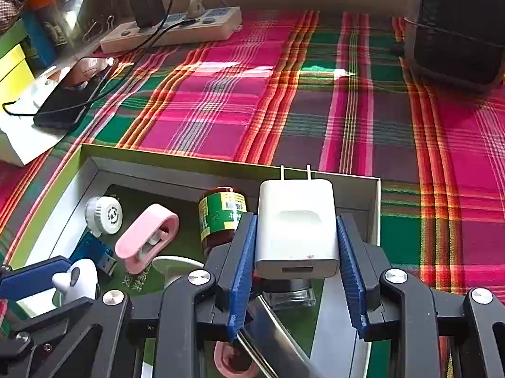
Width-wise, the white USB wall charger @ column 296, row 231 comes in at 30 millimeters.
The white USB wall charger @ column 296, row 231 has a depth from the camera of 107 millimeters.
